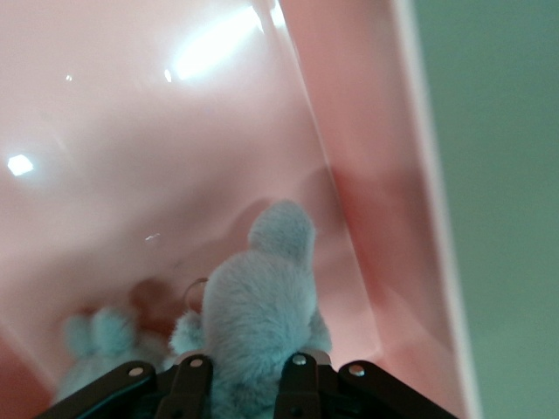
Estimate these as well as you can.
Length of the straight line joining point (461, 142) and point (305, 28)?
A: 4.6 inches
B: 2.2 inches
A
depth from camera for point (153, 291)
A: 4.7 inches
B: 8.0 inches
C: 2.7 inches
B
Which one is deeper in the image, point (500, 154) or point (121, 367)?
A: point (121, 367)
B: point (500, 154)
B
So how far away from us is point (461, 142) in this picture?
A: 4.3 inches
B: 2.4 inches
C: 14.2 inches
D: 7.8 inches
D
